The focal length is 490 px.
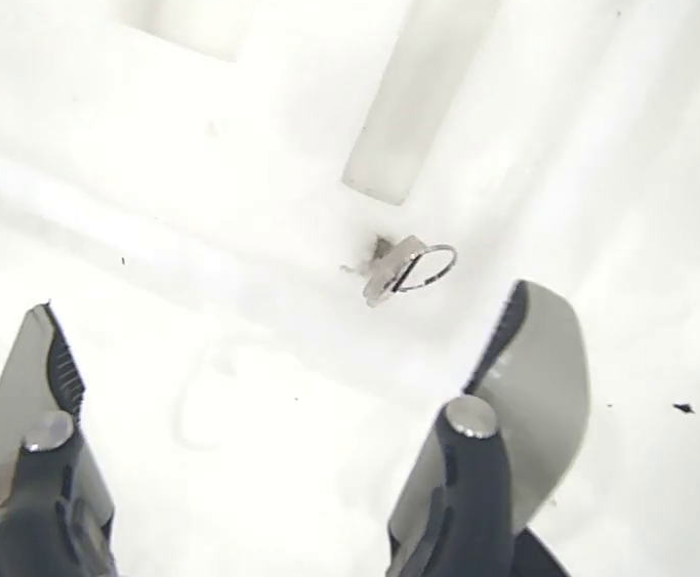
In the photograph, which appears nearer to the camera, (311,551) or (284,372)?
(284,372)

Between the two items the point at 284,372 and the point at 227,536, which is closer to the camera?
the point at 284,372

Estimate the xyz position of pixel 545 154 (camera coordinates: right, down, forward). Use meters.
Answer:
(0.058, -0.040, 0.156)

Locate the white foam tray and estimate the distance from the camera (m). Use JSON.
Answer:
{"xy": [244, 112], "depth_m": 0.166}

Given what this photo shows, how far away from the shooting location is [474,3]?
0.496 ft

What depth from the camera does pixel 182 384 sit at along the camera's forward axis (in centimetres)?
23.5

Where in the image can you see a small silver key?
[405, 269]

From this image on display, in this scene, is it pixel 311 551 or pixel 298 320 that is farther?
pixel 311 551

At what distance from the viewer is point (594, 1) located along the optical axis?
14.5 centimetres

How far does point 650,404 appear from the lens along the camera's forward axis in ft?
0.693

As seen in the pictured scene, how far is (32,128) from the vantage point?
0.171m

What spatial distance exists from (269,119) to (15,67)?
0.102 m

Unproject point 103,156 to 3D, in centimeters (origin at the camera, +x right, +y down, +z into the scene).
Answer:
(-9.3, -5.0, 17.3)

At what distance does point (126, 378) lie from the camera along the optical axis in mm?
238

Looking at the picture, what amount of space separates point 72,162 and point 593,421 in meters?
0.236

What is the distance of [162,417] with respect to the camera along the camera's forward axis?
242 millimetres

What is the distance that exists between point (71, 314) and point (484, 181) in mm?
202

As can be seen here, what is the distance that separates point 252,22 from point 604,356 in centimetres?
18.3

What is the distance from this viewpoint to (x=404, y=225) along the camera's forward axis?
0.560ft
